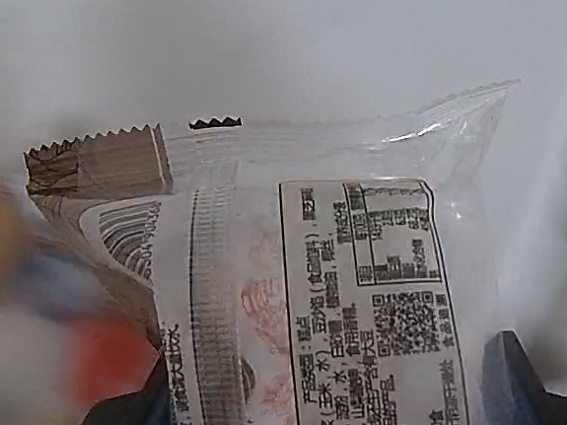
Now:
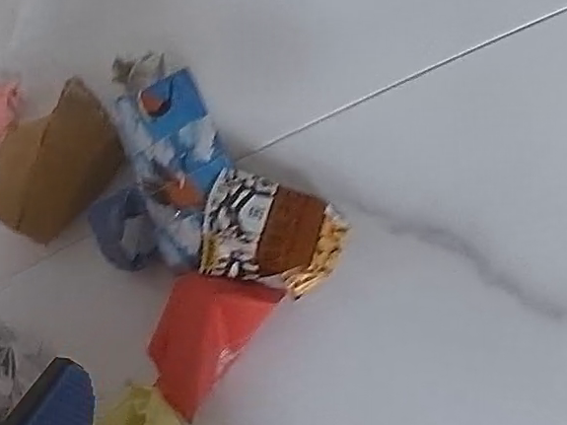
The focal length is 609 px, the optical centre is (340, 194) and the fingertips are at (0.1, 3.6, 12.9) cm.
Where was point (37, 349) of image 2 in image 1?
out of view
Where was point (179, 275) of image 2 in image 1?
[100, 321]
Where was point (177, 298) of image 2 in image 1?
[98, 341]
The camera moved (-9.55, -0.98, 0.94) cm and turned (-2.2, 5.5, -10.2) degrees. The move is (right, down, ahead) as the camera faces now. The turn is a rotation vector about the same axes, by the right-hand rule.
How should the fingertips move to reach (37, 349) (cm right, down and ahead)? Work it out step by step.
Same point in image 1: out of view, so can't triangulate
Estimated depth ≈ 30.3 cm
Right of the camera ≈ -16.9 cm
Down from the camera ≈ 8.7 cm
Offset = (right, down, depth) − fingertips = (-16.9, 8.7, 30.3) − (0.1, 3.6, 12.9) = (-17.0, 5.1, 17.4) cm
Between the fingers? no
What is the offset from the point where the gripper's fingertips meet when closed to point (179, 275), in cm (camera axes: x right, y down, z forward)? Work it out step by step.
Same point in image 1: (100, 321)
Lens distortion: too large to triangulate
Estimated depth ≈ 28.7 cm
Right of the camera ≈ -7.8 cm
Down from the camera ≈ 4.0 cm
Offset = (right, down, depth) − fingertips = (-7.8, 4.0, 28.7) − (0.1, 3.6, 12.9) = (-7.9, 0.4, 15.8) cm
Between the fingers? no
